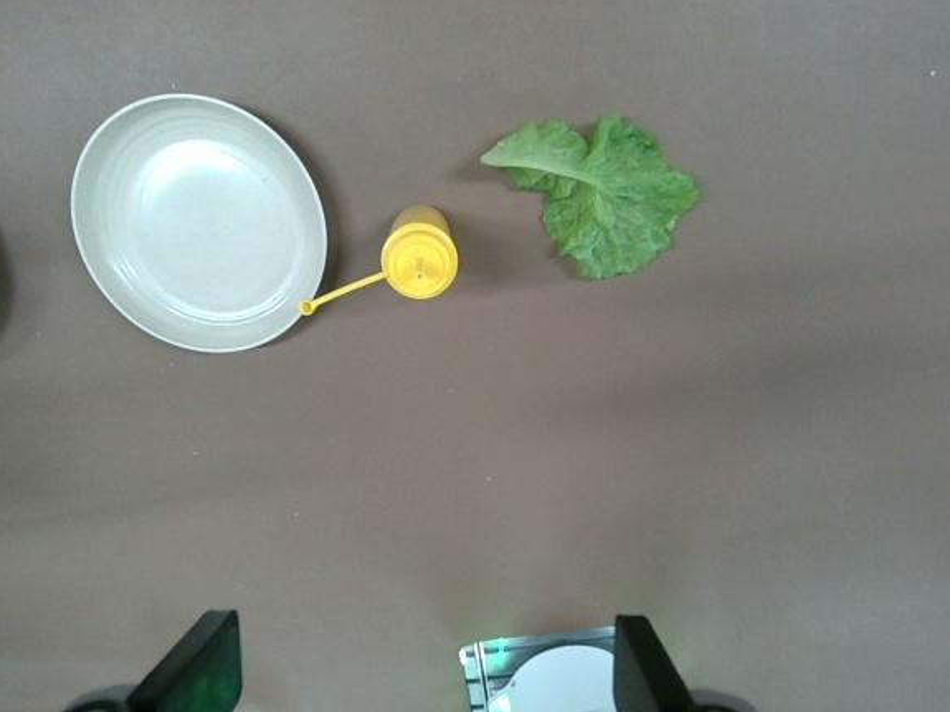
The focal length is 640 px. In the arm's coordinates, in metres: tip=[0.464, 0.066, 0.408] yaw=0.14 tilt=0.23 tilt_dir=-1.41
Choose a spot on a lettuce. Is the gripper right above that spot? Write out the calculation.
Lettuce: at (615, 200)
Going straight down, the gripper lands at: (454, 303)
Error right in the image ≈ 0.129 m
Error up in the image ≈ 0.085 m
Image right, in the arm's axes = (cos(yaw), sin(yaw)) = (cos(0.14), sin(0.14)) = (0.990, 0.140)
Image up, in the arm's axes = (-sin(yaw), cos(yaw)) = (-0.140, 0.990)
Move = error right × image right + error up × image up = 0.129 × (0.990, 0.140) + 0.085 × (-0.140, 0.990) = (0.116, 0.102) m
Goal = tip + move = (0.464, 0.066) + (0.116, 0.102) = (0.580, 0.168) m
Distance to move = √(0.116² + 0.102²) = 0.154 m
Lined up (within 0.02 m)? 0.154 ≥ 0.02, so no
